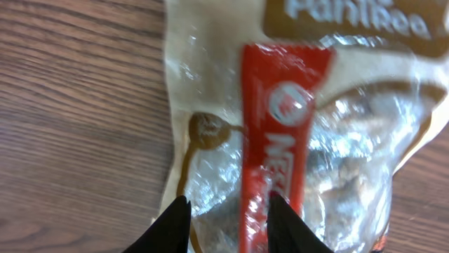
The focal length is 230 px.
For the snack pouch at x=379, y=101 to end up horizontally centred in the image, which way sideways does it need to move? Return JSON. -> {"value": "left"}
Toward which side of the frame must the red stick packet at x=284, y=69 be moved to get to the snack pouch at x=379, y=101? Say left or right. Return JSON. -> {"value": "right"}
